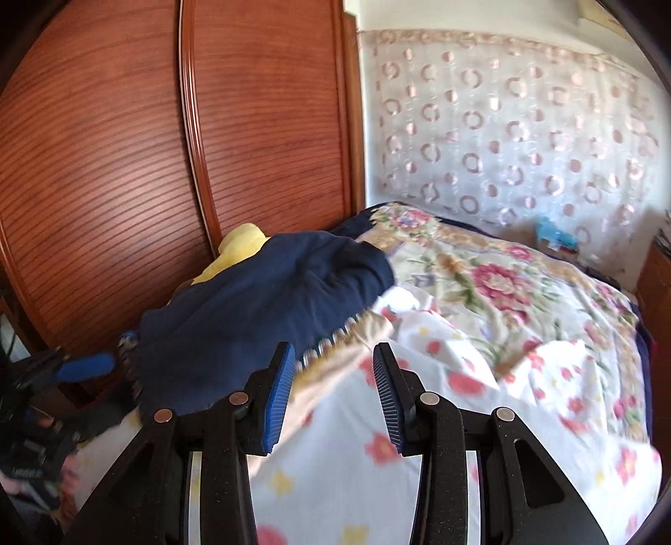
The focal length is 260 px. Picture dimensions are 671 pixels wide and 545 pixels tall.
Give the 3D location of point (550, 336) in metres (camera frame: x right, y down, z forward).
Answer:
(0.695, 0.154, 0.630)

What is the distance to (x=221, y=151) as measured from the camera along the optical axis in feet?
2.15

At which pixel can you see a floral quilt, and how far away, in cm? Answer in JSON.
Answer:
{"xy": [503, 285], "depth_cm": 85.3}

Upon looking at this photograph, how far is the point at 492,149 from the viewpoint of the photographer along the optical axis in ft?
4.43

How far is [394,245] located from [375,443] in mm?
931

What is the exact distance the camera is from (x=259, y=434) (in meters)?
0.07

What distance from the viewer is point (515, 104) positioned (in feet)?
3.52

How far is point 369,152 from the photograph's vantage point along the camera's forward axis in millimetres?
1929

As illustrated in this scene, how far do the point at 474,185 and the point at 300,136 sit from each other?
131.9 centimetres

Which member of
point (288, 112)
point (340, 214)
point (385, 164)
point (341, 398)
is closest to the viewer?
point (341, 398)

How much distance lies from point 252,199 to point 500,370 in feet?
2.96

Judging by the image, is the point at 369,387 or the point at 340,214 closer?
the point at 369,387

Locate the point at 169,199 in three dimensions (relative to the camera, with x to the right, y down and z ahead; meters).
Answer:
(-0.450, -0.246, 0.604)

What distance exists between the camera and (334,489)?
18.4cm

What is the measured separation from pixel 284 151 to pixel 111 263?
0.67 m

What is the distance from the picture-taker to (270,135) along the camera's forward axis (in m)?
0.77

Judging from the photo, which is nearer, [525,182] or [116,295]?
[116,295]

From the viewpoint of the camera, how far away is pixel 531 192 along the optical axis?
131.5 cm
